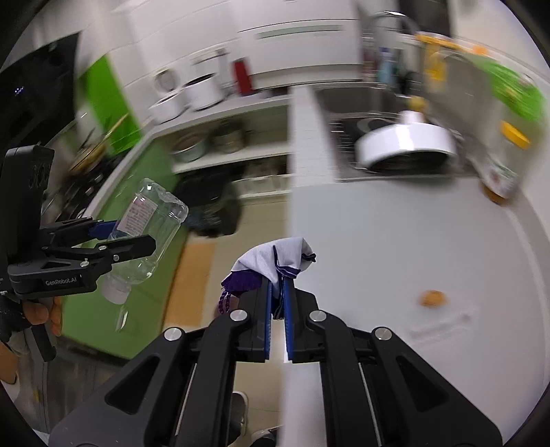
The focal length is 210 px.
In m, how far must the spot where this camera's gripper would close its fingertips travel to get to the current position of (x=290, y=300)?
0.04

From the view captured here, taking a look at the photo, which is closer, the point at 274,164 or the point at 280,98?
the point at 280,98

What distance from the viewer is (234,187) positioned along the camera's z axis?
58.91 inches

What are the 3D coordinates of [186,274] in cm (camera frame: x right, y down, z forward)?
(-60.8, 35.6, 133.1)

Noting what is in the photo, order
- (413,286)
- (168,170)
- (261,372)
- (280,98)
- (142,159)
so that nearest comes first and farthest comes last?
(413,286) < (261,372) < (280,98) < (142,159) < (168,170)

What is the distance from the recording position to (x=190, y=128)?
1462 mm

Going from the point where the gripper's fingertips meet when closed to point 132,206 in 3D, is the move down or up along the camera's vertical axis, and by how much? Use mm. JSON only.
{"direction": "up", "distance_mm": 52}

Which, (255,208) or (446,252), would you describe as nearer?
(446,252)

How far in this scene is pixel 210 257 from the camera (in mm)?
1384

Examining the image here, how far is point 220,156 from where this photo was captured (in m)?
1.38

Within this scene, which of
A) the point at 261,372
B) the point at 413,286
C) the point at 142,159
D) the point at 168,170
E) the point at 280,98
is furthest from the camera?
the point at 168,170

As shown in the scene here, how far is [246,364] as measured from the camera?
90.2cm

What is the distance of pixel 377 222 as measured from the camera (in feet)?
1.06

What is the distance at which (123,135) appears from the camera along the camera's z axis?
3.583 ft

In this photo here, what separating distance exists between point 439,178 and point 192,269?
4.665 ft

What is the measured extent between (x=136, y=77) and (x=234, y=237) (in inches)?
53.06

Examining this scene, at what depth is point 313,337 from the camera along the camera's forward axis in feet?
0.22

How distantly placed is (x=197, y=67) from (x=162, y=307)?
1.60 metres

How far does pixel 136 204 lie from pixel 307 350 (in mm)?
187

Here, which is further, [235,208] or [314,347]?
[235,208]

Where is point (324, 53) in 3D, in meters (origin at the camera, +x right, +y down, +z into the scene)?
(0.231, -0.786, 0.733)

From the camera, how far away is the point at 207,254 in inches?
55.46

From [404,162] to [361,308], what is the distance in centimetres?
33.9

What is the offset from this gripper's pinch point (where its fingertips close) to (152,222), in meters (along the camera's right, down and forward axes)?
(-0.112, -0.037, 0.039)

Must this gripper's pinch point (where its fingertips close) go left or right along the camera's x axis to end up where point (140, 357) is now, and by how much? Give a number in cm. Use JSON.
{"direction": "left", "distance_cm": 4.3}

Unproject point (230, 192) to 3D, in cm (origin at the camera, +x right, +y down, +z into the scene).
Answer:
(-29.9, -20.6, 140.8)

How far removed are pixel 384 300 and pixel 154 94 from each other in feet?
5.62
